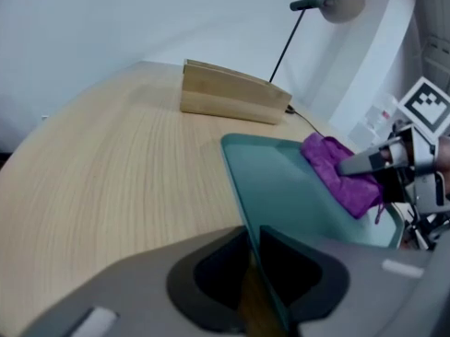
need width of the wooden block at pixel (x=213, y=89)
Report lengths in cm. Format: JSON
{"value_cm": 8.2}

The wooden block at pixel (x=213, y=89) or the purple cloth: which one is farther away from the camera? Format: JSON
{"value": "wooden block"}

